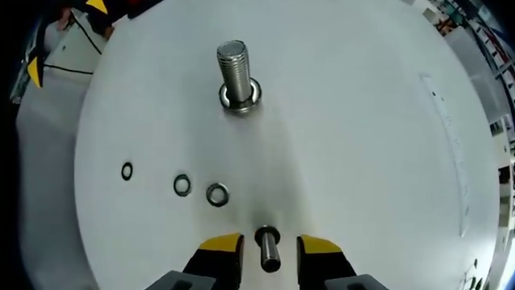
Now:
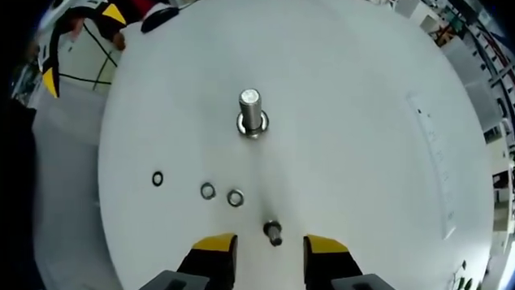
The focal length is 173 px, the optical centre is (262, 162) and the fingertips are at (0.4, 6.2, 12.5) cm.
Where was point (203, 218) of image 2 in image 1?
[178, 221]
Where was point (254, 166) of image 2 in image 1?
[243, 152]
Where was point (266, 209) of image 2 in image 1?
[257, 209]
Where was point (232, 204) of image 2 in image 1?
[213, 203]
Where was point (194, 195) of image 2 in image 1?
[167, 191]
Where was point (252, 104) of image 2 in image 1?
[236, 62]
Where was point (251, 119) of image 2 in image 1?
[237, 86]
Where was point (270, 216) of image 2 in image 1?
[263, 218]
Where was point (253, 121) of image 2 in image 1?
[240, 89]
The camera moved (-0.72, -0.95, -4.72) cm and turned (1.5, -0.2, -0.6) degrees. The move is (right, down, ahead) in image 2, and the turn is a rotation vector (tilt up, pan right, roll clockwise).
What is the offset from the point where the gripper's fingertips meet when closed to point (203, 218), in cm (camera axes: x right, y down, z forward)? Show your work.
Match in image 1: (178, 221)
Lens distortion: too large to triangulate
Depth by eye ≈ 17.8 cm
Right of the camera ≈ -6.6 cm
Down from the camera ≈ 6.3 cm
Offset = (right, down, depth) - fingertips = (-6.6, 6.3, 17.8) - (0.4, 6.2, 12.5) = (-7.0, 0.1, 5.3) cm
Between the fingers? no
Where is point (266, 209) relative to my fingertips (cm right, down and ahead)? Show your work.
Match in image 1: (257, 209)
Lens distortion: small
Corrected for the turn = (257, 209) rotated by (-1.5, 0.2, 0.6) degrees = (257, 214)
Disparity in x = 257 - 266 = -9 px, too small to triangulate
Depth by eye ≈ 18.1 cm
Right of the camera ≈ 0.4 cm
Down from the camera ≈ 5.1 cm
Offset = (right, down, depth) - fingertips = (0.4, 5.1, 18.1) - (0.4, 6.2, 12.5) = (0.0, -1.1, 5.6) cm
Between the fingers? no
